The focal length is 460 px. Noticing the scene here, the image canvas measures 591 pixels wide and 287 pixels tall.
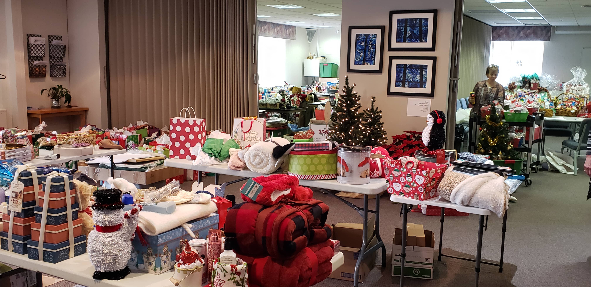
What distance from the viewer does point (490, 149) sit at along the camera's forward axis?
559cm

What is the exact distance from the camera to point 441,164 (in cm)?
246

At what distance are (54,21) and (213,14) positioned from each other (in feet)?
8.49

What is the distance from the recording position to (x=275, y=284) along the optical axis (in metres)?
1.48

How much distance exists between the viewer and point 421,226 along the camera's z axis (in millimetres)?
3414

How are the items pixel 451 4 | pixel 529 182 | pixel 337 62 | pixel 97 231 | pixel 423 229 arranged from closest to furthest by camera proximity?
pixel 97 231 → pixel 423 229 → pixel 451 4 → pixel 529 182 → pixel 337 62

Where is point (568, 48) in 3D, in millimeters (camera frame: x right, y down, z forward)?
(7957, -2753, 13297)

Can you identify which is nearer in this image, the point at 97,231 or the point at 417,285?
the point at 97,231

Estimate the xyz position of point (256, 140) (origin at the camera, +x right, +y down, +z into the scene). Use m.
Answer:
(-0.27, -0.02, 3.17)

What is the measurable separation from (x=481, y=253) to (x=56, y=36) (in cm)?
665

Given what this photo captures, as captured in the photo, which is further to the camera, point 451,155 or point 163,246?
point 451,155

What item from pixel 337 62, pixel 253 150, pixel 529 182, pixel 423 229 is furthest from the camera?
pixel 337 62

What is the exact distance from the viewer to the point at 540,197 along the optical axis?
5.37 meters

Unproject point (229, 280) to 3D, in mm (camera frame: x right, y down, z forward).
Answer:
(-197, 409, 1365)

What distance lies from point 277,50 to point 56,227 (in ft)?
40.6

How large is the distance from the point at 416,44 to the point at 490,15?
6200 millimetres

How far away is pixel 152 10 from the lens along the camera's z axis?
671cm

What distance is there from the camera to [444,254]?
3.47 m

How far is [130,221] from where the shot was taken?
143cm

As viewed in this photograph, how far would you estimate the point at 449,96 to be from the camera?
17.3 feet

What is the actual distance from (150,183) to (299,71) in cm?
963

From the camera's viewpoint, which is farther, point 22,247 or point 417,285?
point 417,285

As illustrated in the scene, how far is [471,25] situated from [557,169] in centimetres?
513
